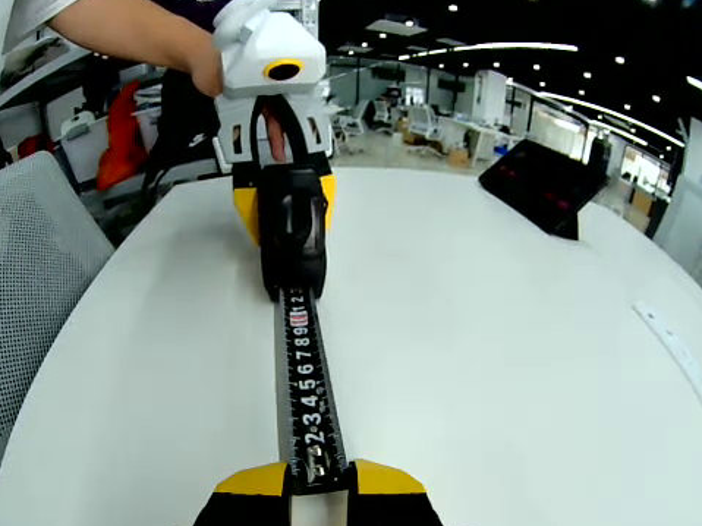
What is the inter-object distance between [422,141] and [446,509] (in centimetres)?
513.0

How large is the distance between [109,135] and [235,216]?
1.06m

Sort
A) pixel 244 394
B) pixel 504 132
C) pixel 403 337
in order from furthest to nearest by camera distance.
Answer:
pixel 504 132 → pixel 403 337 → pixel 244 394

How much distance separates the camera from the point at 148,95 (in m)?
1.02

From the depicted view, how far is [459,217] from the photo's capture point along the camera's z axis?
38.1 cm

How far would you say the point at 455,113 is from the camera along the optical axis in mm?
5056

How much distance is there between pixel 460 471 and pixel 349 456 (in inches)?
2.12

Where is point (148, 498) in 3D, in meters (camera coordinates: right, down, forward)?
(-0.088, 0.101, 0.084)

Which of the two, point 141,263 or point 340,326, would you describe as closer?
point 340,326

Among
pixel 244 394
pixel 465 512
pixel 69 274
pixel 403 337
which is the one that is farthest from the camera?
pixel 69 274

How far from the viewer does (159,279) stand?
0.24m

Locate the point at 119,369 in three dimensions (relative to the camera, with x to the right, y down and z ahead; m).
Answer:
(-0.143, 0.062, 0.144)

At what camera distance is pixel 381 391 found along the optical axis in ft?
0.50

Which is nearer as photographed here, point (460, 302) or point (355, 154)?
point (460, 302)

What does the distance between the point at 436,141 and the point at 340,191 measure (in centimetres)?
471.9

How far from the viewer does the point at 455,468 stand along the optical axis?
11.5cm

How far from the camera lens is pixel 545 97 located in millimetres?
4312

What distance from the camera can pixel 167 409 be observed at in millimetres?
128

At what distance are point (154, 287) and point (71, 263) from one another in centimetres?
12.2

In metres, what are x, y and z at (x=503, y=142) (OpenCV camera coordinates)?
(2.422, -1.969, 4.256)

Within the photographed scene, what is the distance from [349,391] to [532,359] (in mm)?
128

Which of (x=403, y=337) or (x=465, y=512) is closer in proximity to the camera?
(x=465, y=512)

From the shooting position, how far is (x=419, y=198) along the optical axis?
0.43 metres
